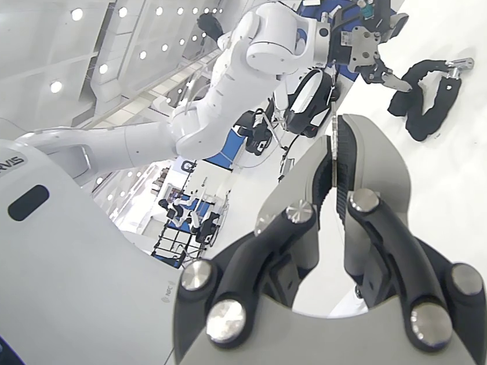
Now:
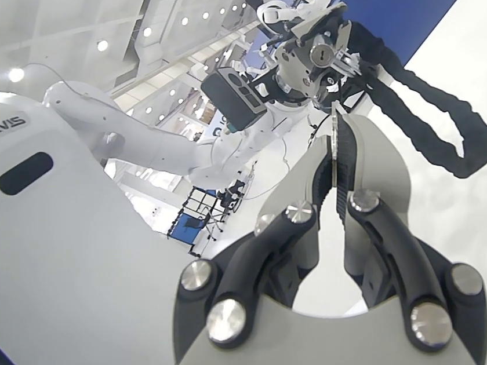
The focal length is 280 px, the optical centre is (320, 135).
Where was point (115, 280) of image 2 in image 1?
[111, 291]
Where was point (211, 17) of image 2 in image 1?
[171, 48]
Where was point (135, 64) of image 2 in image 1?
[92, 102]
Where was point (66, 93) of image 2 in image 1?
[47, 134]
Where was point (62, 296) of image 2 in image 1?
[67, 307]
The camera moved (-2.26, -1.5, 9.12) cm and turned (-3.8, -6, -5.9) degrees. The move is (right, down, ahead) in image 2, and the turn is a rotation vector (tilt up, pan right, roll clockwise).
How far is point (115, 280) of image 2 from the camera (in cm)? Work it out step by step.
Match in image 1: (111, 291)
Lens distortion: too large to triangulate
Depth by eye ≈ 33.3 cm
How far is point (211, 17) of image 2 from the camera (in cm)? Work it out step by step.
Match in image 1: (171, 48)
Lens distortion: too large to triangulate
Depth by eye ≈ 660.7 cm
